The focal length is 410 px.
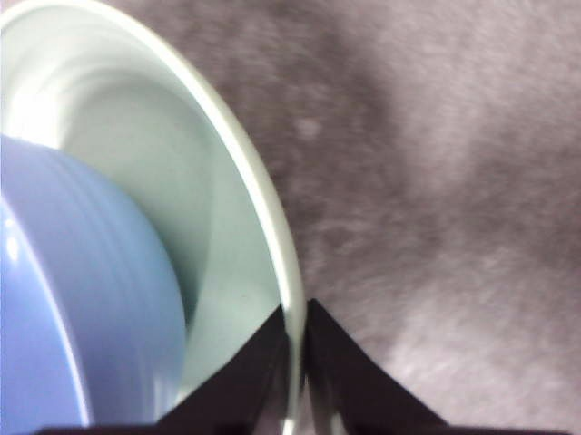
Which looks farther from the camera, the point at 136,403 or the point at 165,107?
the point at 165,107

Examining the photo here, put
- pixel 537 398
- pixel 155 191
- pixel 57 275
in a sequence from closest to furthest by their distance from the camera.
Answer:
pixel 57 275
pixel 537 398
pixel 155 191

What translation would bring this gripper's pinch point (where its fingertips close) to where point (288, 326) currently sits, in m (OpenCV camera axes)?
(-0.003, -0.003, -0.026)

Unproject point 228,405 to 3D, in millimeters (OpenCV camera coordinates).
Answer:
(-12, 33, 71)

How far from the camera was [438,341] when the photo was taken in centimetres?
12.1

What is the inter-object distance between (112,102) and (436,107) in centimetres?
10.4

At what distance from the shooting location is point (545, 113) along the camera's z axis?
0.329 ft

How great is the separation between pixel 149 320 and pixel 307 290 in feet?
0.180

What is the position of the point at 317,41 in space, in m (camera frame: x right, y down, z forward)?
(0.006, -0.054, 0.127)

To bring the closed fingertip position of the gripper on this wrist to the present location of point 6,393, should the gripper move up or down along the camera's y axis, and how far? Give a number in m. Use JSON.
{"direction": "down", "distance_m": 0.035}

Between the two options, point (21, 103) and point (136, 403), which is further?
point (21, 103)

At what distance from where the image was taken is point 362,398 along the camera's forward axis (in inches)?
2.86

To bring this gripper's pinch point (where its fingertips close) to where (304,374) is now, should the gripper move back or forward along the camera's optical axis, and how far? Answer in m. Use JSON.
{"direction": "back", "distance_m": 0.020}

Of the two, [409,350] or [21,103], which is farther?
[21,103]

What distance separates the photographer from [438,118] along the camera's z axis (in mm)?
113

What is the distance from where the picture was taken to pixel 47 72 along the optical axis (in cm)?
14.4

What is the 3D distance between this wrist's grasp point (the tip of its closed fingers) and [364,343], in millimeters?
26

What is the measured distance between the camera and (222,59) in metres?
0.145

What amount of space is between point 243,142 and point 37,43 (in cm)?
9.4

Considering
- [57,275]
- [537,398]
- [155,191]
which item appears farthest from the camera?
[155,191]

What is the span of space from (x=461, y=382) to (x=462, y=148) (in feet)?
0.221

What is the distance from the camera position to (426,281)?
0.120 m

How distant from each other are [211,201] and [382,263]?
0.184 feet

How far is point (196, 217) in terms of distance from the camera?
0.430 feet

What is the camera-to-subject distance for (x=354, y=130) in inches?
4.92

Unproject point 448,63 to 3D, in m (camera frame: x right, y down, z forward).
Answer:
(0.040, -0.041, 0.110)
